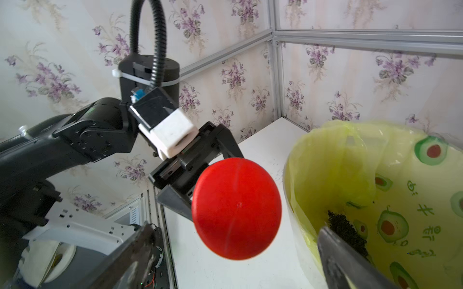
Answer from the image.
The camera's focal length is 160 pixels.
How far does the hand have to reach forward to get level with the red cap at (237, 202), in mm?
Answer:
20 mm.
